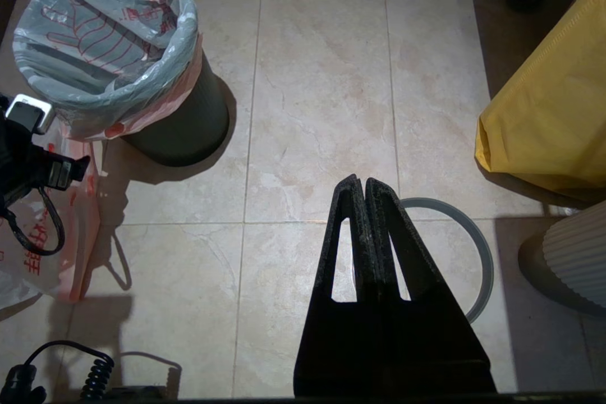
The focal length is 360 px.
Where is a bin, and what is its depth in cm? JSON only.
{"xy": [178, 126], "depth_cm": 61.4}
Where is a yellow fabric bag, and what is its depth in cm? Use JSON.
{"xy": [583, 101], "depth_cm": 48.8}
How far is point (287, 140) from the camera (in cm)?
75.1
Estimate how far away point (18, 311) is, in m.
0.659
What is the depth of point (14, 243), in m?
0.598
